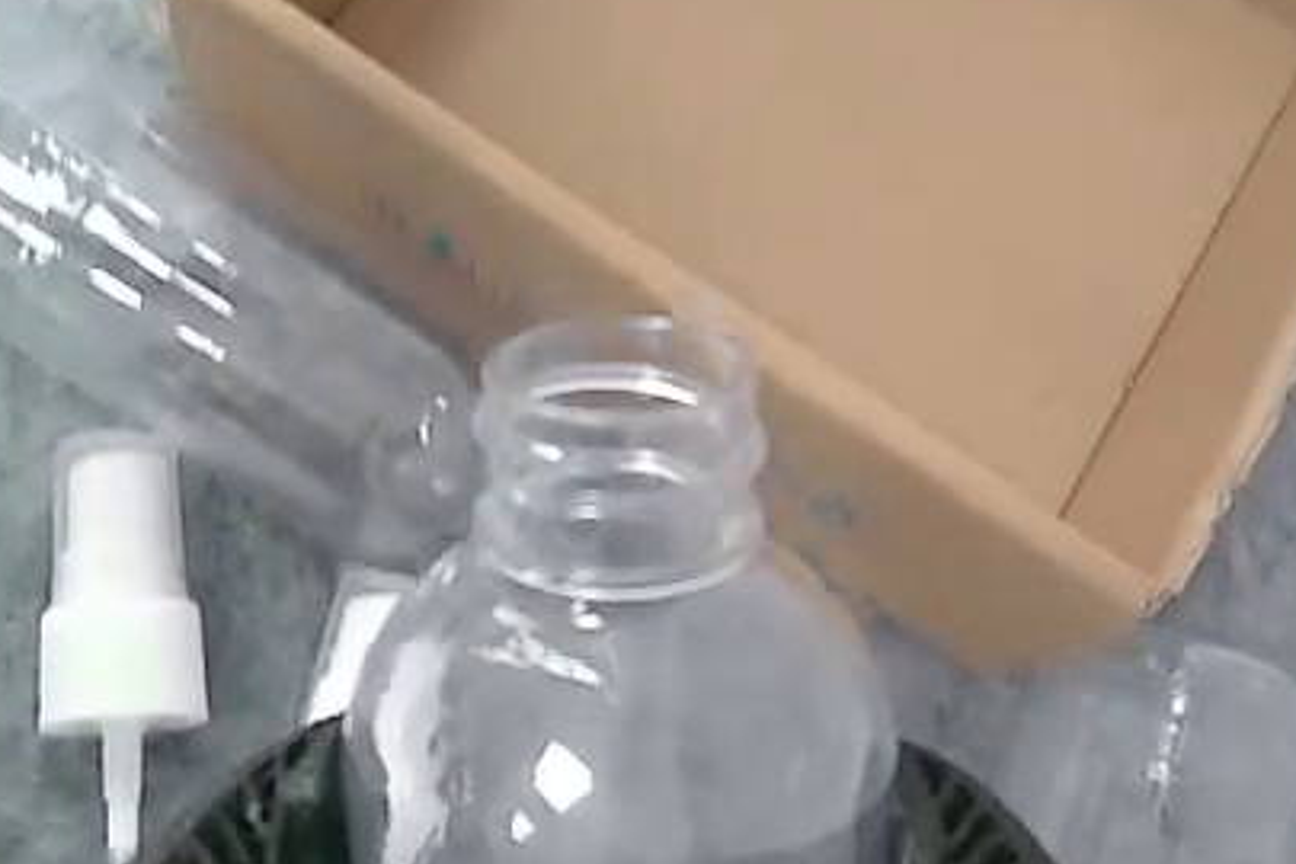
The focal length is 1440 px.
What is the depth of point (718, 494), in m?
0.112
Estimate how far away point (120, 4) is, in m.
0.255
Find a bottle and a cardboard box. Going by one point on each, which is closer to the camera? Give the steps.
Bottle: pixel (622, 750), depth ~ 10.9 cm
Cardboard box: pixel (1006, 100), depth ~ 27.4 cm
Compare the depths: 10.9 < 27.4
Closer: bottle
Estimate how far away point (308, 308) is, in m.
0.220
